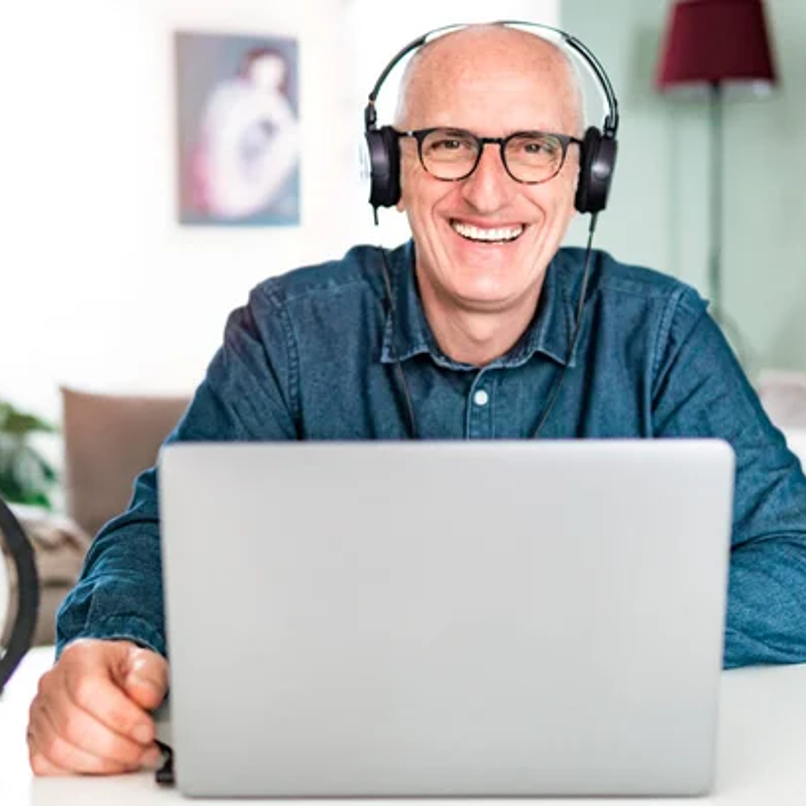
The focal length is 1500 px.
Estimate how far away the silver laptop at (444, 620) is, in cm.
88.2
